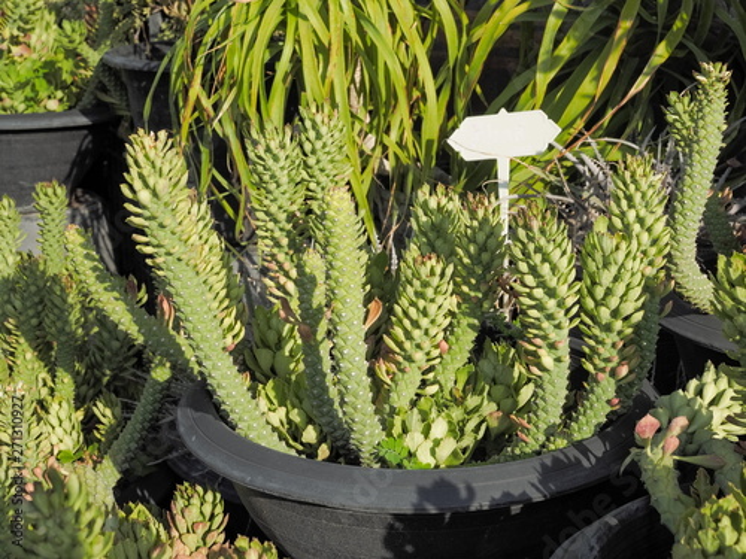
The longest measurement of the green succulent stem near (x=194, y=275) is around 8 inches.
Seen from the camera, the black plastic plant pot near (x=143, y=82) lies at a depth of 56 inches.
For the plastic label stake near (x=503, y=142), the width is 3 inches.
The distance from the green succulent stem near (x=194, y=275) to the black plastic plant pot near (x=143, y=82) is 25 inches.
